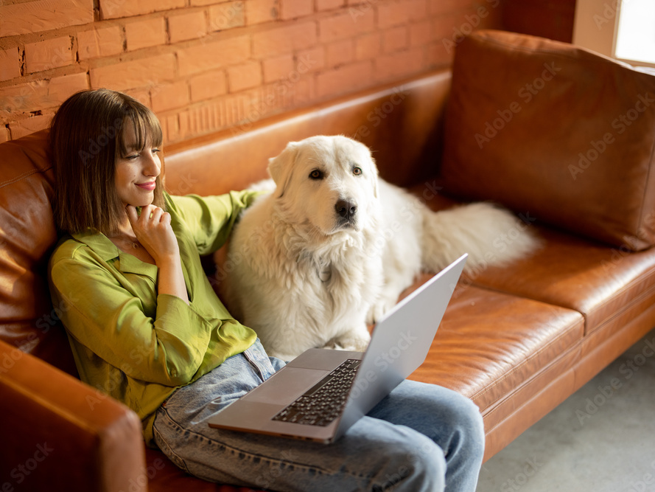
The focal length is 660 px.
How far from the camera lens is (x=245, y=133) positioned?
233cm

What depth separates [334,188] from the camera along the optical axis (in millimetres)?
1767

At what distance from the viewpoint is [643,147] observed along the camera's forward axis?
2395 mm

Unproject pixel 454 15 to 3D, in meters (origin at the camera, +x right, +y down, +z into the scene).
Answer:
(0.66, -1.19, 3.39)

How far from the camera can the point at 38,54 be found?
1938mm

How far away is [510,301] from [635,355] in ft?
3.15

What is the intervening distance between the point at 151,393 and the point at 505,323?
1134 mm

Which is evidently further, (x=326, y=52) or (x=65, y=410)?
(x=326, y=52)

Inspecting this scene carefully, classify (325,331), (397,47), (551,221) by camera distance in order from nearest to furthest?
1. (325,331)
2. (551,221)
3. (397,47)

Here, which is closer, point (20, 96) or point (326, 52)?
point (20, 96)

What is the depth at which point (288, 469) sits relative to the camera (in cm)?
132

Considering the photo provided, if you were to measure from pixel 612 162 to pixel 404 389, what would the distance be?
1.41 meters

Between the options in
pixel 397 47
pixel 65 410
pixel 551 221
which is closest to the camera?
pixel 65 410

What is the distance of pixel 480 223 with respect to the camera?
2.52 meters

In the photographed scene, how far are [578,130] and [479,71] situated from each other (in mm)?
500

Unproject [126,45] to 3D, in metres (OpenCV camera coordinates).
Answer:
(-0.66, -0.66, 2.15)

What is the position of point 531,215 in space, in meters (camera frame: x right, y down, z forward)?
(0.83, -0.12, 2.70)

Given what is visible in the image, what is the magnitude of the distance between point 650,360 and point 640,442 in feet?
1.93

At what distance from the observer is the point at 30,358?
4.05 feet

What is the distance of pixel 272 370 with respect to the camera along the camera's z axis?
5.48ft

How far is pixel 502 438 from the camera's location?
1929 mm

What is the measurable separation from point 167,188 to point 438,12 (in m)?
1.90
